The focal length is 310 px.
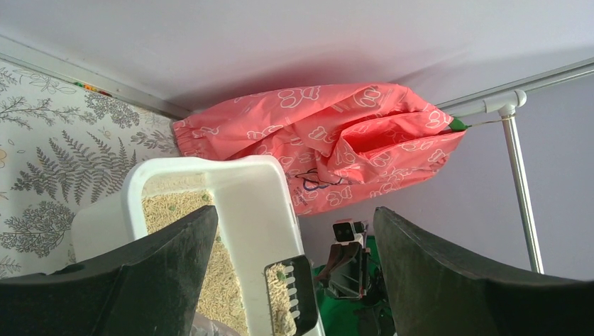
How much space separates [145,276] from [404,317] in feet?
0.280

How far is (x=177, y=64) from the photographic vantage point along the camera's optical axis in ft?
1.494

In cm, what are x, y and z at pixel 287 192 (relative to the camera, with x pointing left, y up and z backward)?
(1.7, -4.3, -53.7)

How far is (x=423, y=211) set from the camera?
81.4 centimetres

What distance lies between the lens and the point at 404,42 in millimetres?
499

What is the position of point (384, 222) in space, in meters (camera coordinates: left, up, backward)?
(-0.038, -0.023, -0.131)

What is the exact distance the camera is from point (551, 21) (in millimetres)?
511

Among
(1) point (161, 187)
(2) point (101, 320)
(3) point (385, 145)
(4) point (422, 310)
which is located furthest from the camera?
(3) point (385, 145)

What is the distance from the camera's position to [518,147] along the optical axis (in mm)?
543

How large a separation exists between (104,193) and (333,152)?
1.188 ft

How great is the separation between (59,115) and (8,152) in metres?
0.071

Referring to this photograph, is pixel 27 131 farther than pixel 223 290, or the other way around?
pixel 223 290

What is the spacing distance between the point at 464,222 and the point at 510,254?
0.399 feet

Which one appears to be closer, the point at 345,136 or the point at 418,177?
the point at 345,136

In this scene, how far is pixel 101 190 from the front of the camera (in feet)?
1.287

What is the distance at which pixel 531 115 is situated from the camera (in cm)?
72.4

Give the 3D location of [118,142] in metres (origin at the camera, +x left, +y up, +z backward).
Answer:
(0.252, 0.036, -0.432)

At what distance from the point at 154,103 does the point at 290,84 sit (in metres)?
0.241

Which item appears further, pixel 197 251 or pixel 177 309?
pixel 197 251

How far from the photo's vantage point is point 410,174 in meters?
0.696

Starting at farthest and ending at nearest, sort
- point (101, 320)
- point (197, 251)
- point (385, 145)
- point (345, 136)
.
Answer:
point (385, 145) > point (345, 136) > point (197, 251) > point (101, 320)

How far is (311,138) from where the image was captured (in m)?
0.532
